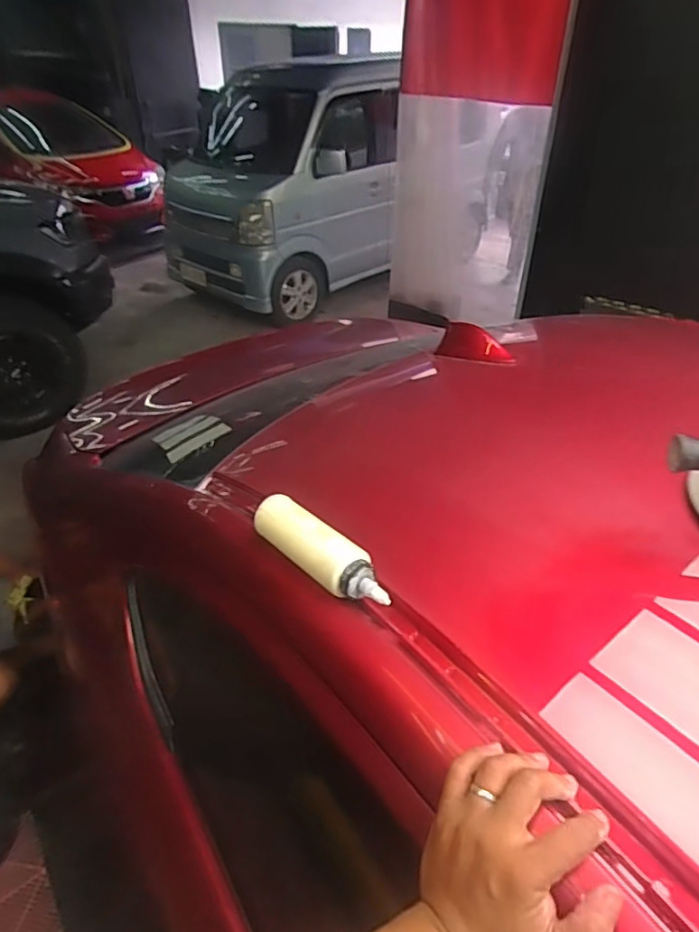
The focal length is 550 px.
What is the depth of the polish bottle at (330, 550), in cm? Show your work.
Edge pixels: (257, 508), (391, 604)
Physical span ≈ 17.6 cm
Span in the image = √((391 − 257)² + (604 − 508)²) = 165 px
Distance from the camera = focal length × physical span / span in the image = 550 × 17.6 / 165 = 58.7 cm
